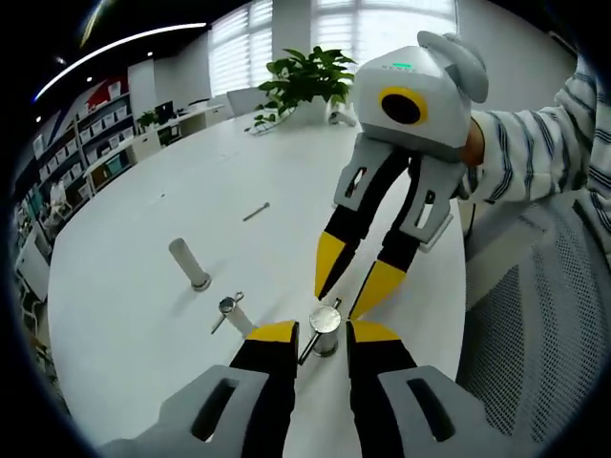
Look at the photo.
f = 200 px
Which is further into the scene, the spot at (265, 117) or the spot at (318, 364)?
the spot at (265, 117)
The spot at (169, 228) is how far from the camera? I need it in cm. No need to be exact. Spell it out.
twenty-eight centimetres
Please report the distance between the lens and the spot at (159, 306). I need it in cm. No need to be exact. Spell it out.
seventeen centimetres
